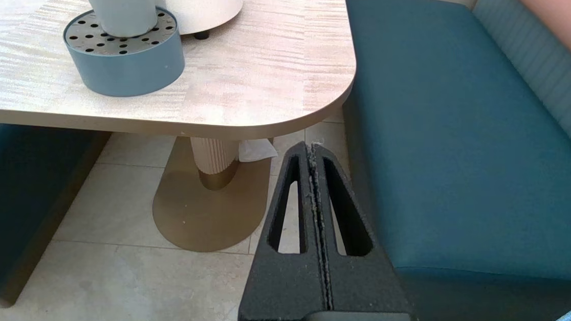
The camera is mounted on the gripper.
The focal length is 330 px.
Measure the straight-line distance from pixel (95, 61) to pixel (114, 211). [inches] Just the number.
35.3

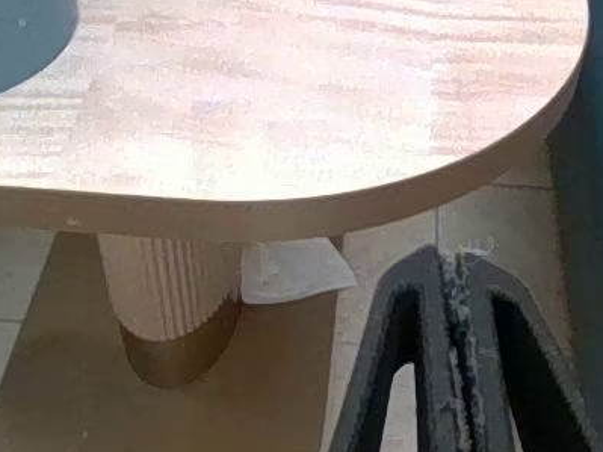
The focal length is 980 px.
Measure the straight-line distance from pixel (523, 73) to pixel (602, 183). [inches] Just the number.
19.5

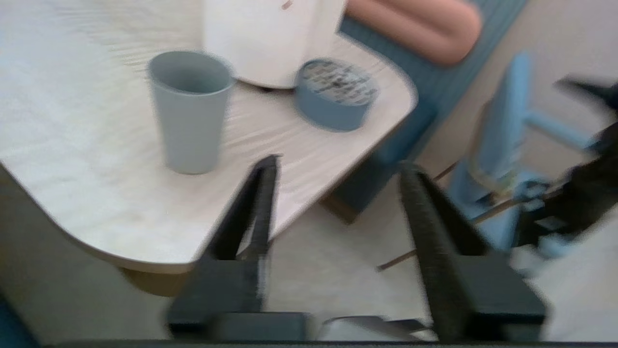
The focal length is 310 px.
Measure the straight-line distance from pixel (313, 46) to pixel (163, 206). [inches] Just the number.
12.2

